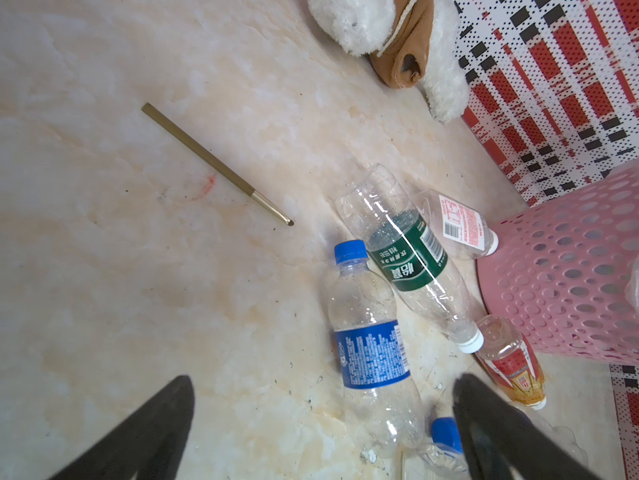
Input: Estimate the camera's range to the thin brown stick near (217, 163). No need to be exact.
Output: ~9 inches.
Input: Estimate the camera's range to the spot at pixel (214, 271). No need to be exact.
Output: ~8 inches.
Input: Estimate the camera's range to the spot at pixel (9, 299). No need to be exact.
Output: ~6 inches.
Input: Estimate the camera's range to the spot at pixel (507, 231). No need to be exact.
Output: ~16 inches.
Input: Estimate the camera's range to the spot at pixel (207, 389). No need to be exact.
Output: ~7 inches.
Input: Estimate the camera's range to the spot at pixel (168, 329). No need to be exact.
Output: ~7 inches.
